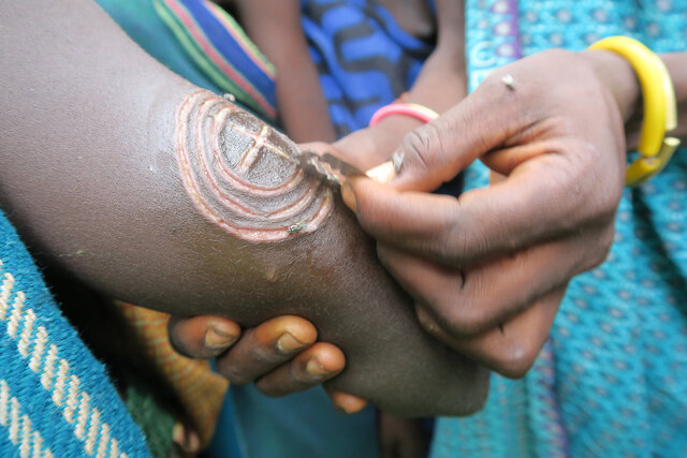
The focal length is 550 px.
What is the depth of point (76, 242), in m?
0.190
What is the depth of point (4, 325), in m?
0.153
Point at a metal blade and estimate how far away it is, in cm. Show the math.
Pixel: (326, 166)
Edge pixels: (298, 158), (362, 174)
Span in the image = √((362 − 298)² + (174 − 158)²) = 66 px
Actual span ≈ 2.4 cm
Depth = focal length × actual span / span in the image = 550 × 2.4 / 66 = 20.0 cm
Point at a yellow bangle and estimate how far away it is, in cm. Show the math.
Pixel: (653, 107)
Edge pixels: (636, 40), (659, 172)
Span in the image = √((659 − 636)² + (172 − 40)²) = 134 px
Actual span ≈ 5.7 cm
Depth = focal length × actual span / span in the image = 550 × 5.7 / 134 = 23.4 cm
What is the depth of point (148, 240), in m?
0.192
